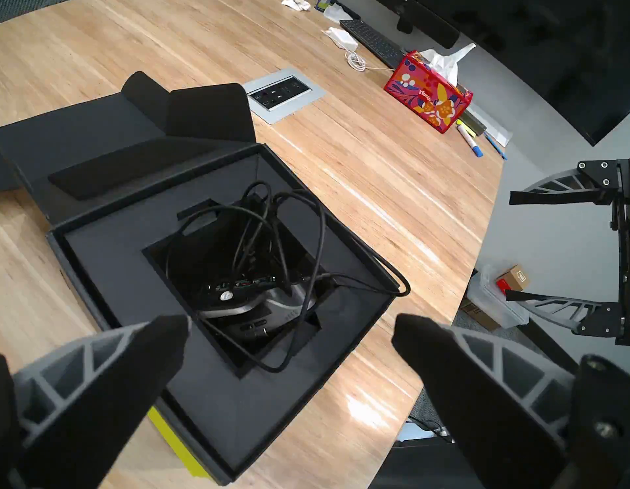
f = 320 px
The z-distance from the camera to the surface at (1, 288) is 0.281 m.
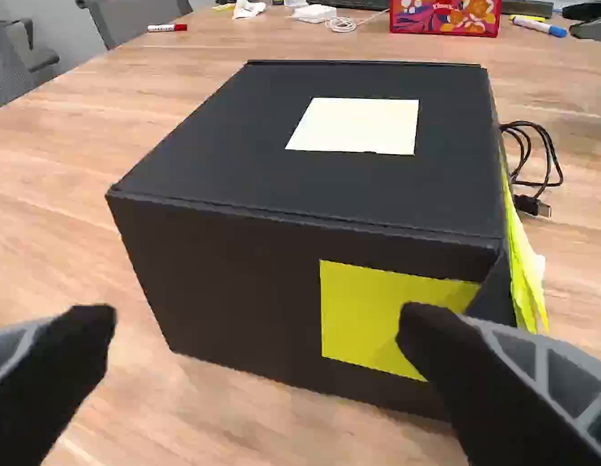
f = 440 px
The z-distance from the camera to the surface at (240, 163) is 0.257 m.
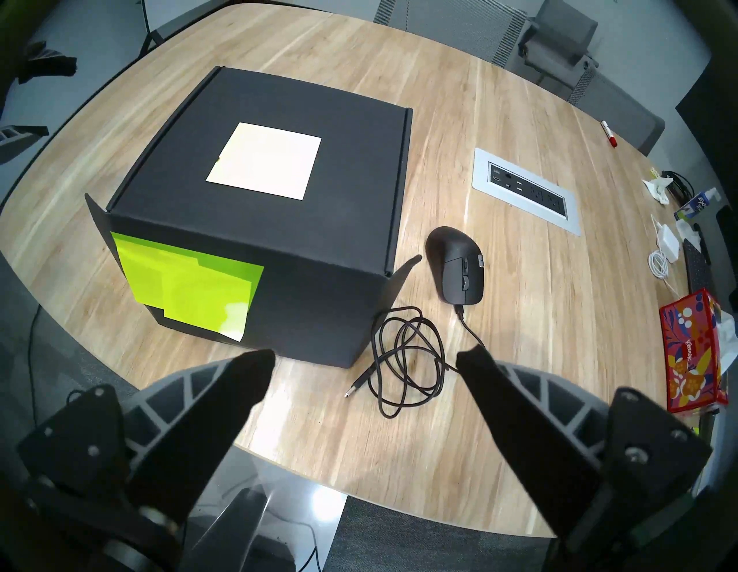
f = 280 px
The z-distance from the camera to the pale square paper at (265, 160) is 0.224 m.
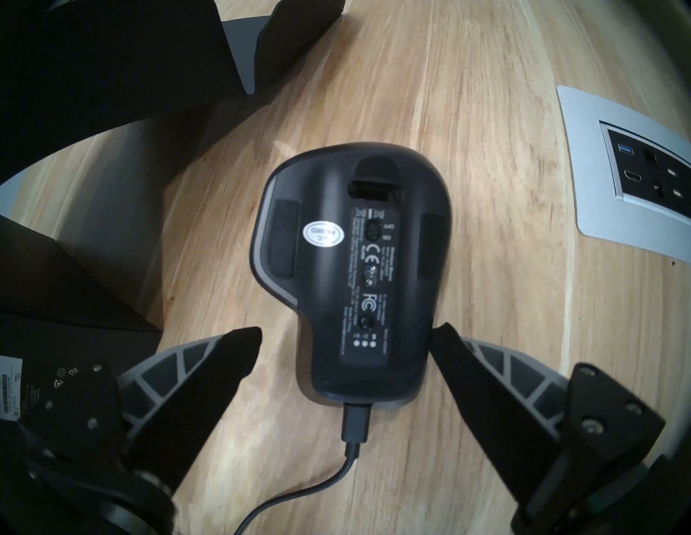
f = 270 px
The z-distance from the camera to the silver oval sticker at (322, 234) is 0.102 m.
